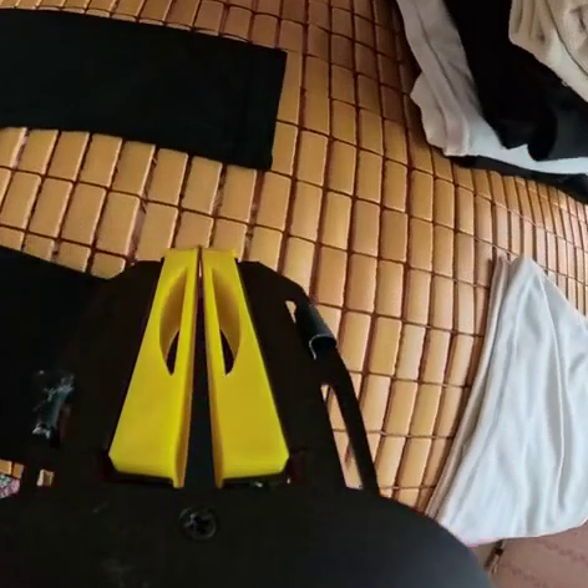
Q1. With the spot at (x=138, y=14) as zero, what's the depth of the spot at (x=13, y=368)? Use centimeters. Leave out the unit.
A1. -5.1

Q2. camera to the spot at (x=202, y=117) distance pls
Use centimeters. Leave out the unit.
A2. 23.8

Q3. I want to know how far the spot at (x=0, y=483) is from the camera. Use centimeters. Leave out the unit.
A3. 17.8

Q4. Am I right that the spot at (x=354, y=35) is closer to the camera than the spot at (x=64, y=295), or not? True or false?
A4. false

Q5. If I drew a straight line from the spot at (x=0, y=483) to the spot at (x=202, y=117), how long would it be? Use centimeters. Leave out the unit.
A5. 32.5

